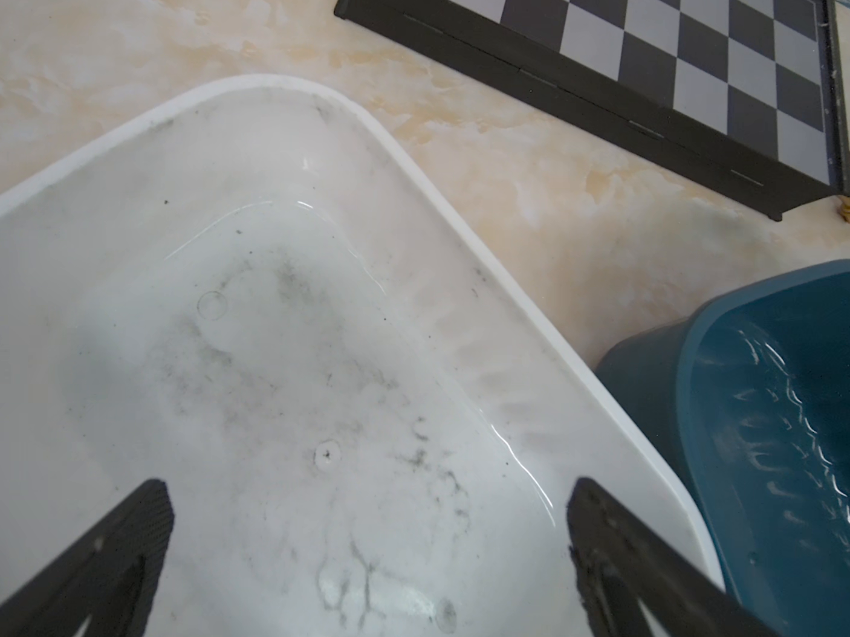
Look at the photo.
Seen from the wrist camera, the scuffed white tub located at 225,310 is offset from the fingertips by 6.5 cm left.
